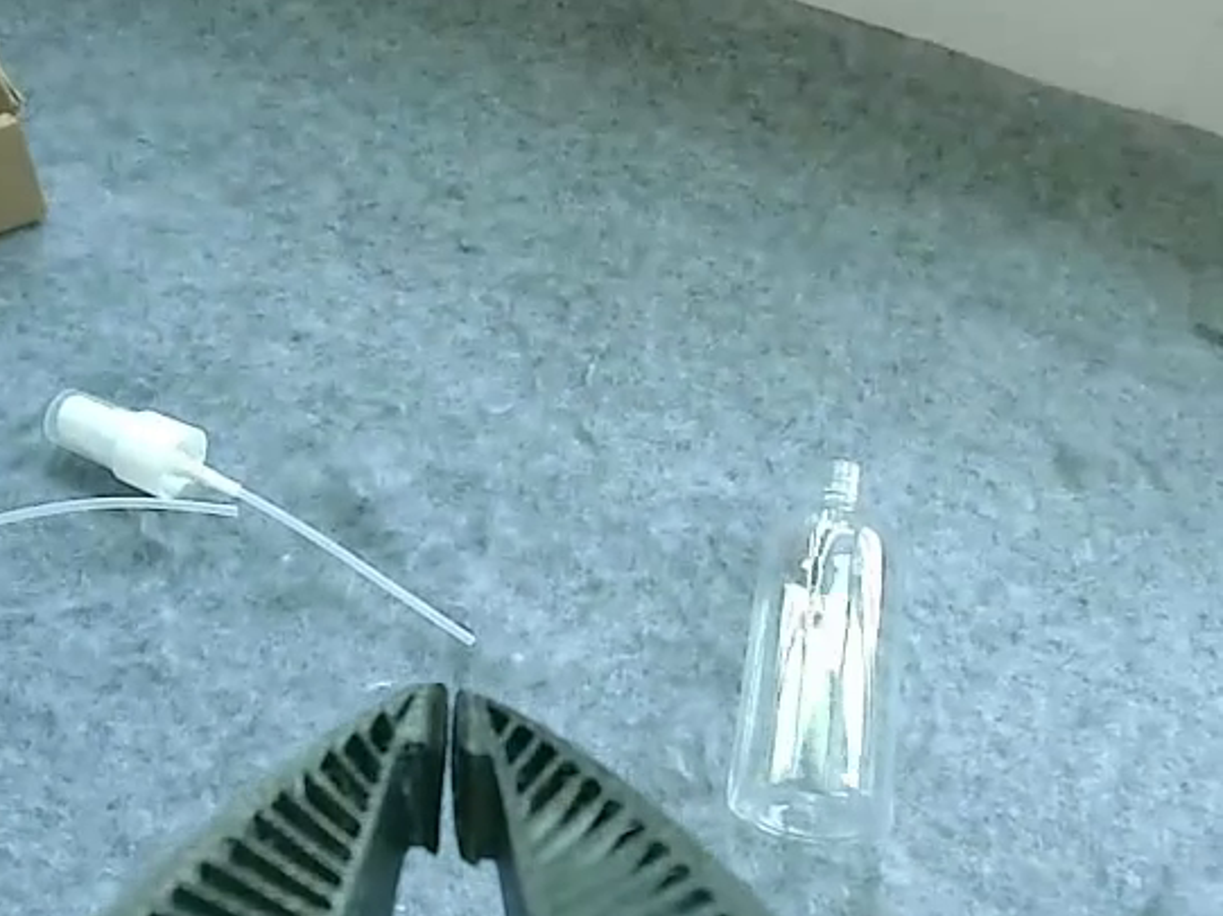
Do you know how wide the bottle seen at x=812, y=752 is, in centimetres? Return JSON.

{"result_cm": 4.6}

